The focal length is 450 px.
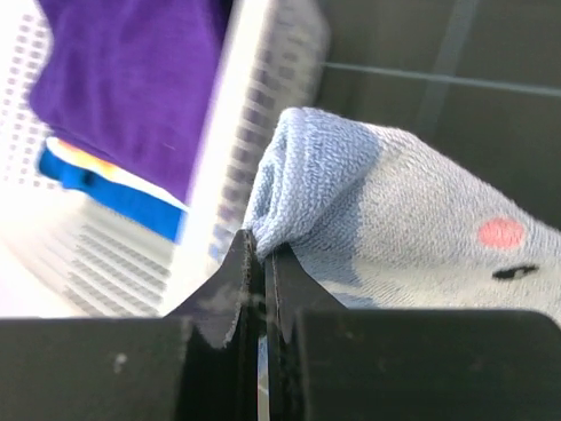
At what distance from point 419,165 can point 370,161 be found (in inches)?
0.71

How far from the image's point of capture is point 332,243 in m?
0.143

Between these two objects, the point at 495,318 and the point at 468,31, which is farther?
the point at 468,31

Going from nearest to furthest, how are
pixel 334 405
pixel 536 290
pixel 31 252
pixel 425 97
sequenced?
pixel 334 405
pixel 536 290
pixel 425 97
pixel 31 252

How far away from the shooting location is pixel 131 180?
0.349 m

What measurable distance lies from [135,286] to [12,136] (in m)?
0.224

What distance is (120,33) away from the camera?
32.9 centimetres

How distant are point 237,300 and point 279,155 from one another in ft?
0.174

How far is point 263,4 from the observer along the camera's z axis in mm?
198

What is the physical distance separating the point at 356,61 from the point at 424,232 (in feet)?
0.541

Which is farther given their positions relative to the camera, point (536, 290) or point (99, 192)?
point (99, 192)

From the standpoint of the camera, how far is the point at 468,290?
17.5 cm

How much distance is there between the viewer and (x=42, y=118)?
0.382 metres

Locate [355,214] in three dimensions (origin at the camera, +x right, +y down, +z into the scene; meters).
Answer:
(0.023, 0.001, 0.142)

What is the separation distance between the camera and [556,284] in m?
0.182

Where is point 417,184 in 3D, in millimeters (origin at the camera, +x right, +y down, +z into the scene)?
(44, -8, 145)

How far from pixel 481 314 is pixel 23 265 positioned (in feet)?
1.194

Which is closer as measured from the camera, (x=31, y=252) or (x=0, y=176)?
(x=31, y=252)

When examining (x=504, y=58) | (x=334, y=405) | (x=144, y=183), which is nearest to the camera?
(x=334, y=405)

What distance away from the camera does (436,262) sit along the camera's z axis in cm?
16.3

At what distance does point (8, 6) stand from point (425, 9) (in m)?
0.383

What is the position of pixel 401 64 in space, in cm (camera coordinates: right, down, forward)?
(7.1, -8.6, 26.1)

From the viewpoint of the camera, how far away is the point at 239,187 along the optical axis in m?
0.219
